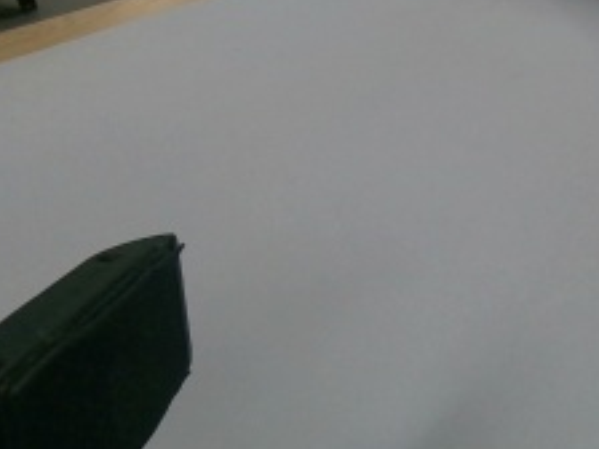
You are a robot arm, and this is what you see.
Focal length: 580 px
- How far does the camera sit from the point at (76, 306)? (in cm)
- 7.4 centimeters
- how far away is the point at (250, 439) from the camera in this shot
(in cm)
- 16.6 centimeters
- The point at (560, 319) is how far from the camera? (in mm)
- 181 millimeters
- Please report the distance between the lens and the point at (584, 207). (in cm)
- 21.8 centimeters
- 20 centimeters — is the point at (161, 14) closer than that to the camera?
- No
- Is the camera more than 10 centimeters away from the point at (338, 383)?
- Yes
